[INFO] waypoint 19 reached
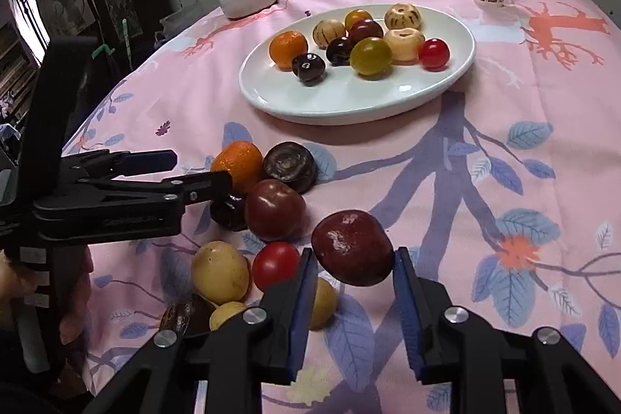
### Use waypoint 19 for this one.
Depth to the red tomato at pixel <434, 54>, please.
11.2 in.

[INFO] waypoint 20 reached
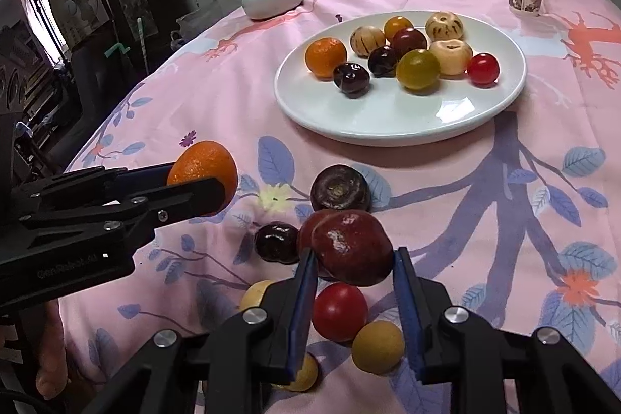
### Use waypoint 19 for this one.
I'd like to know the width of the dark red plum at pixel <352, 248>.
1.1 in.

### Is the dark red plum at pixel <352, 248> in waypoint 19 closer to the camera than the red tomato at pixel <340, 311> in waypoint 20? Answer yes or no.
Yes.

